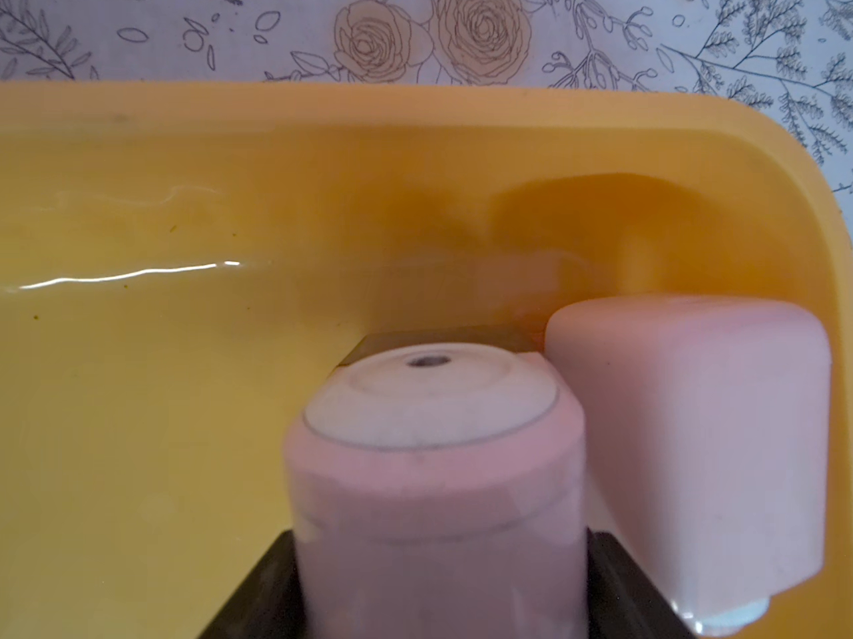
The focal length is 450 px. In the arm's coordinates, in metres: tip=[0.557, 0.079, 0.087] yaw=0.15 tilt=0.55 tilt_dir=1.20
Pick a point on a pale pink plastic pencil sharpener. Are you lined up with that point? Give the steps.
Pale pink plastic pencil sharpener: pixel (435, 504)
Going straight down, the gripper lands at: (384, 461)
Error right in the picture ≈ -0.010 m (as if seen from straight overhead; perspective puts the point's pixel right of the landing spot)
Error up in the picture ≈ 0.025 m (as if seen from straight overhead; perspective puts the point's pixel below the landing spot)
Picture right, in the arm's axes = (cos(yaw), sin(yaw)) = (cos(0.15), sin(0.15)) = (0.989, 0.149)
Picture up, in the arm's axes = (-sin(yaw), cos(yaw)) = (-0.149, 0.989)
Move = error right × picture right + error up × picture up = -0.010 × (0.989, 0.149) + 0.025 × (-0.149, 0.989) = (-0.014, 0.023) m
New position = tip + move = (0.557, 0.079) + (-0.014, 0.023) = (0.543, 0.102) m
Length of the move = √((-0.014)² + 0.023²) = 0.027 m
Lined up (within 0.02 m)? 0.027 ≥ 0.02, so no
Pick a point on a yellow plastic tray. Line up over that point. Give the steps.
Yellow plastic tray: pixel (221, 102)
Going straight down, the gripper lands at: (384, 461)
Error right in the picture ≈ -0.042 m
Error up in the picture ≈ 0.084 m
Picture right, in the arm's axes = (cos(yaw), sin(yaw)) = (cos(0.15), sin(0.15)) = (0.989, 0.149)
Picture up, in the arm's axes = (-sin(yaw), cos(yaw)) = (-0.149, 0.989)
Move = error right × picture right + error up × picture up = -0.042 × (0.989, 0.149) + 0.084 × (-0.149, 0.989) = (-0.054, 0.077) m
New position = tip + move = (0.557, 0.079) + (-0.054, 0.077) = (0.503, 0.156) m
Length of the move = √((-0.054)² + 0.077²) = 0.094 m
Already lined up (within 0.02 m)? 0.094 ≥ 0.02, so no
